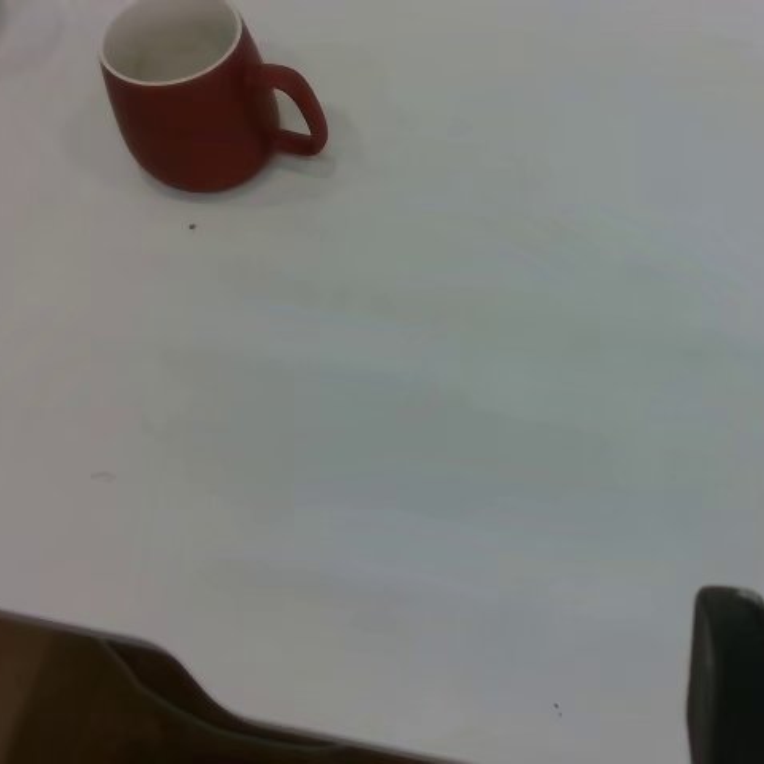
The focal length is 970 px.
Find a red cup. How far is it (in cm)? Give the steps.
Pixel: (188, 78)
Opposite edges: (118, 120), (263, 63)
Apparent span = sqrt((263 - 118)**2 + (120 - 63)**2) = 156 px
Actual span ~ 8.8 cm
Depth = focal length * actual span / apparent span = 970 * 8.8 / 156 = 54.7 cm
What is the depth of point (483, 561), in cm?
47.9
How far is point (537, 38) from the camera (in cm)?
65.5
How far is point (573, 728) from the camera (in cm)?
43.9
